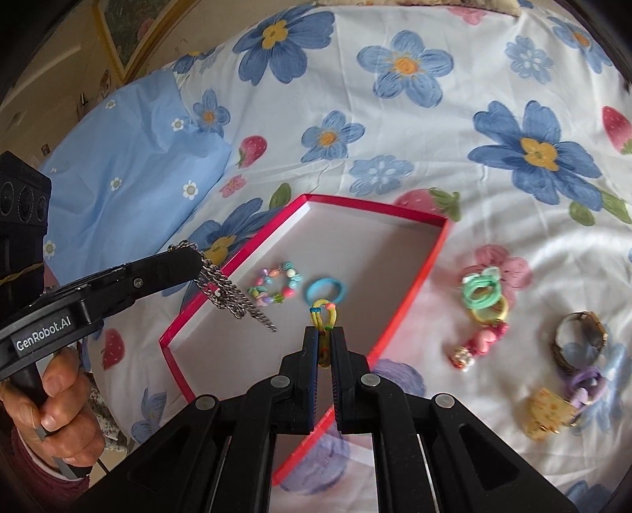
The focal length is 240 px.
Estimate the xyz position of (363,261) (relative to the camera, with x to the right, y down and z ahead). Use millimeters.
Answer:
(46, -10, 254)

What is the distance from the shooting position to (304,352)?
96mm

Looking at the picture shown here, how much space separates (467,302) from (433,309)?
0.107ft

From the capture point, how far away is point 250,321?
25.3 cm

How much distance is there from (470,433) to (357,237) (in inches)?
9.69

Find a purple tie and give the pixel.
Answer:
[588, 385]

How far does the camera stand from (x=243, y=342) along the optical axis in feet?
0.775

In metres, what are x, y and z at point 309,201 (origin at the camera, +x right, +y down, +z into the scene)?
(-0.017, -0.103, 0.351)

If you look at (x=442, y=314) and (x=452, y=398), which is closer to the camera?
(x=452, y=398)

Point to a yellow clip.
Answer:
(551, 412)

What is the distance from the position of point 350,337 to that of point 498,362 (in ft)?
0.425

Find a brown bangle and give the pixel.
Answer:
(581, 339)

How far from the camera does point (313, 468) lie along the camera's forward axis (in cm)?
13.7

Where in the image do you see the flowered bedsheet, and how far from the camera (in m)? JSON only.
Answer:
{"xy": [415, 130], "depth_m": 0.383}

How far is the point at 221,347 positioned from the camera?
0.791ft

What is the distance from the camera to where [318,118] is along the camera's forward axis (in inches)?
18.05

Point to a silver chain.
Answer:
(233, 294)

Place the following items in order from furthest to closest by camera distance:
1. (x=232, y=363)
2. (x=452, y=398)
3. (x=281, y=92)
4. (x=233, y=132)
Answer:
(x=233, y=132) > (x=281, y=92) > (x=232, y=363) > (x=452, y=398)

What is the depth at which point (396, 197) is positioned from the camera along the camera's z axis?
13.15 inches

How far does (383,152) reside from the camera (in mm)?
404

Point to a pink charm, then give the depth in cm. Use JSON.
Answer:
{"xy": [479, 345], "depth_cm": 15.5}

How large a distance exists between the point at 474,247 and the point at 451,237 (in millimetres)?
30
